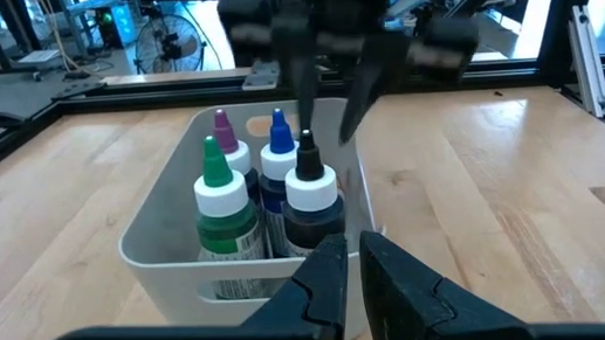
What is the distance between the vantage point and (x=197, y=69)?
307.7 centimetres

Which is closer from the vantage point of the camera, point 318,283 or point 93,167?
point 318,283

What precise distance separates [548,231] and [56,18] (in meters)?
4.474

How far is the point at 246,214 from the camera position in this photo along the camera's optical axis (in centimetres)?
20.5

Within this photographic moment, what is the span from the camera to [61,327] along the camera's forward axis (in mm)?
251

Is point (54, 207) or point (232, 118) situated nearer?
point (232, 118)

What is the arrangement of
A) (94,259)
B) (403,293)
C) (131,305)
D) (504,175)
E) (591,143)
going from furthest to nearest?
(591,143) > (504,175) > (94,259) > (131,305) > (403,293)

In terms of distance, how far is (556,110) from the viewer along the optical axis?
0.460 metres

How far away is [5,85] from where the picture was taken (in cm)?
345.4

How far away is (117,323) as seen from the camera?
25.0cm

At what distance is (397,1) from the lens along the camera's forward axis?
78.8 centimetres

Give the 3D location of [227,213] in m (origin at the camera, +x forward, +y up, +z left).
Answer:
(0.199, -0.023, 0.039)

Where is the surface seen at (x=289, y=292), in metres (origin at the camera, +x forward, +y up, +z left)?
(0.069, -0.022, 0.002)

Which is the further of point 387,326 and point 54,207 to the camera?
point 54,207

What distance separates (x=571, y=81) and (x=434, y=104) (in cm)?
19.2

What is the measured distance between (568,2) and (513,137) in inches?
8.31

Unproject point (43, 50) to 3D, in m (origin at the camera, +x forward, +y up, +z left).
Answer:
(3.705, 1.150, 2.490)

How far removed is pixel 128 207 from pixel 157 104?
24.7 cm

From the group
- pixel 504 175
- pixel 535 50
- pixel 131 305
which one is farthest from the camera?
pixel 535 50

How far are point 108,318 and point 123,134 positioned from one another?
305 mm

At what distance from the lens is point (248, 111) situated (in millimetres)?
339

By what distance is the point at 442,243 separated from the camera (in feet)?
0.934

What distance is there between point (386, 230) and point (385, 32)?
151mm
